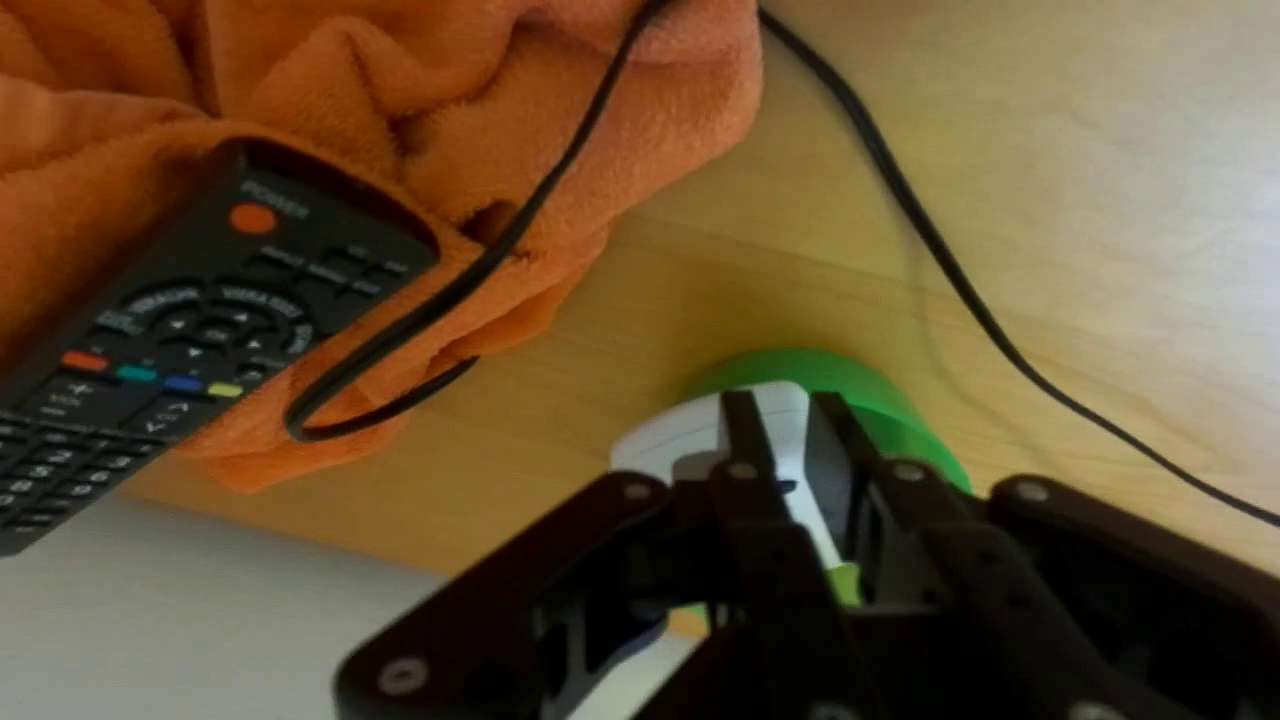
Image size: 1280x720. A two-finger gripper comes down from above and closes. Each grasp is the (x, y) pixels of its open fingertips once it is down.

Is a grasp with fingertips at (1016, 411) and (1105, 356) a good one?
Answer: Yes

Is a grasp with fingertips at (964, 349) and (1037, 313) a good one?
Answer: Yes

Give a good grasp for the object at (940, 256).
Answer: [[960, 350], [1034, 305]]

